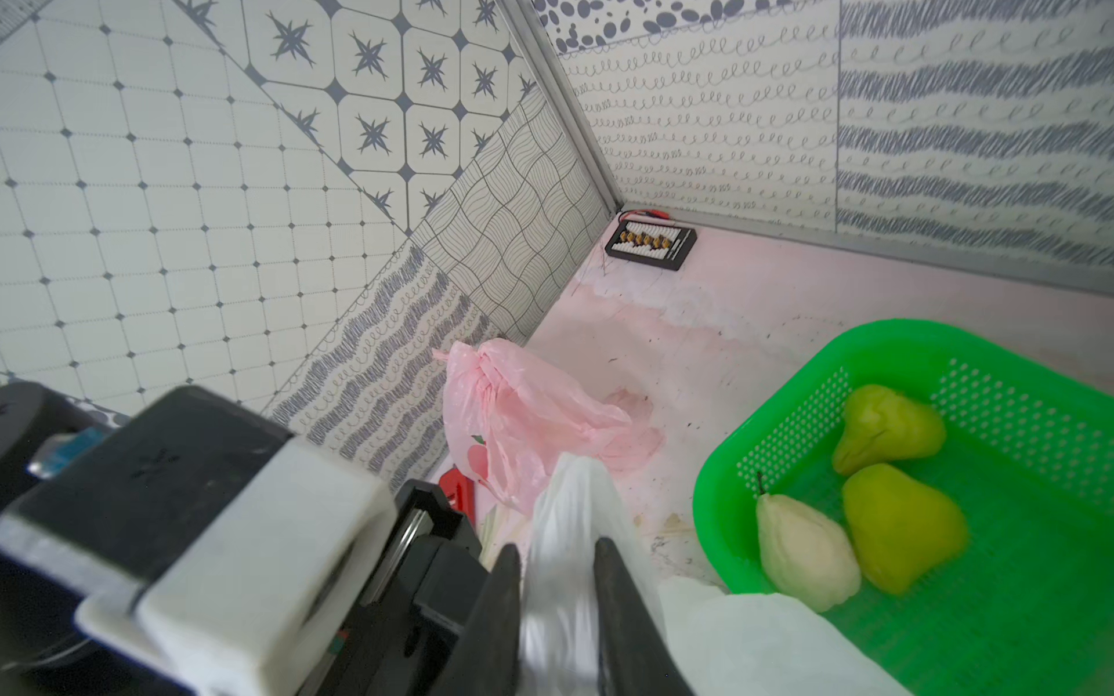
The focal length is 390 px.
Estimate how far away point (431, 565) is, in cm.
13.0
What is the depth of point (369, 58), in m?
0.47
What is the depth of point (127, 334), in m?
0.41
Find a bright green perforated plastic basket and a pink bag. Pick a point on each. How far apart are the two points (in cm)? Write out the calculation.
Bright green perforated plastic basket: pixel (1004, 624), depth ≈ 28.6 cm
Pink bag: pixel (520, 412), depth ≈ 44.2 cm
Difference across the image ≈ 38.7 cm
Depth difference = 44.2 - 28.6 = 15.6 cm
Straight-line distance = sqrt(difference across the image^2 + depth difference^2) = sqrt(38.7^2 + 15.6^2) = 41.7 cm
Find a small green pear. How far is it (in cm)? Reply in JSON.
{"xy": [895, 428], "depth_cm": 32.1}
